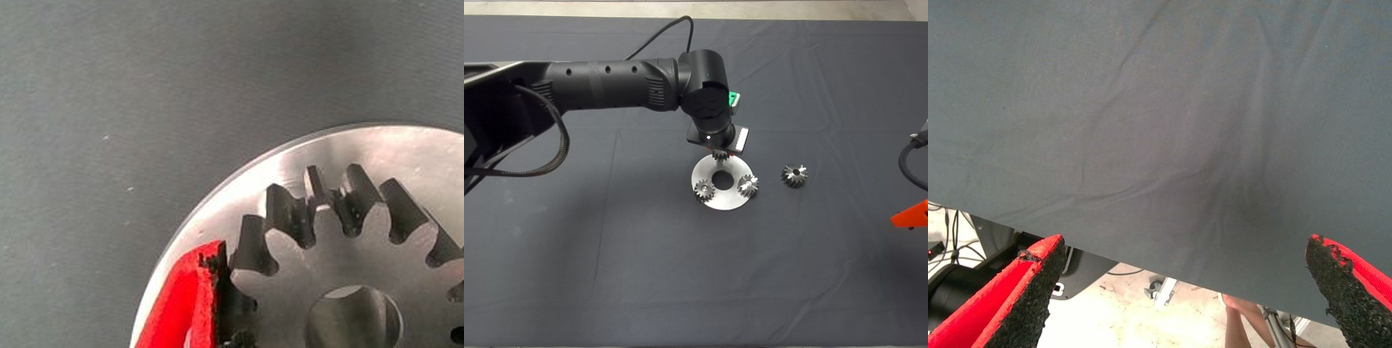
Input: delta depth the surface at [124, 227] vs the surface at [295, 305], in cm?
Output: 6.4
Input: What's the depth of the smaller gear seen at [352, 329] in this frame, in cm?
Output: 9.1
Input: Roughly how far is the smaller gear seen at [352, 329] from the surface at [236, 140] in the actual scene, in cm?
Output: 6.7
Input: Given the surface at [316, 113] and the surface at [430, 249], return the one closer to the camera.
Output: surface at [430, 249]
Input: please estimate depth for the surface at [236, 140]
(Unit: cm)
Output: 14.4
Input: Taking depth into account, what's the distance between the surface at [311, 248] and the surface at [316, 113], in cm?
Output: 6.9
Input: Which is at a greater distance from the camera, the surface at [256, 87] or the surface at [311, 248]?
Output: surface at [256, 87]
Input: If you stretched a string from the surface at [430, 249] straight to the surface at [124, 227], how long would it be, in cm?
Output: 9.1
